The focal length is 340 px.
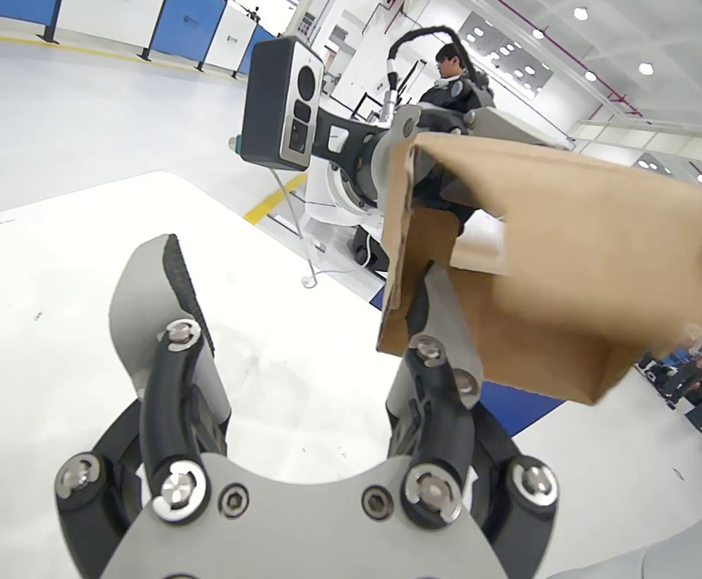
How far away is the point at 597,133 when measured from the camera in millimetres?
6707

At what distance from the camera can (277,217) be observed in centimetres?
253.7

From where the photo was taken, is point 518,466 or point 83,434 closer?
point 518,466

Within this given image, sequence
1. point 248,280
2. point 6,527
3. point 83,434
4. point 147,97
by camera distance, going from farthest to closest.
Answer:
point 147,97, point 248,280, point 83,434, point 6,527

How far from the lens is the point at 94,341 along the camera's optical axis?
0.31 meters

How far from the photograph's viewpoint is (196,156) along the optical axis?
8.039 feet

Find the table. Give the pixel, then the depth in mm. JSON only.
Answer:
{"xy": [6, 309], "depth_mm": 271}

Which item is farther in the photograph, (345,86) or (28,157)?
(345,86)

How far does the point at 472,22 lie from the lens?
6255mm

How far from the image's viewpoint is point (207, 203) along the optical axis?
0.63 m

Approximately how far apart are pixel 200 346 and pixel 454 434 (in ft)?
0.21

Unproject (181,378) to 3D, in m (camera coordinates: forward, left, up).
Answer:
(0.077, 0.040, -0.021)

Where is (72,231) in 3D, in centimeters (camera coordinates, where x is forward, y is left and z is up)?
(38.1, 35.9, 7.3)

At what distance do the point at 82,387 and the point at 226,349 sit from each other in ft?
0.53

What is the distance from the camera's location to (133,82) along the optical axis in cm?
276.6

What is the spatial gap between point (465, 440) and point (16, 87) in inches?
113.35

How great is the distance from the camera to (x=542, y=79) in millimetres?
6605

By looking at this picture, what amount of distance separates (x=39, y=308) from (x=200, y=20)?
519.8 centimetres
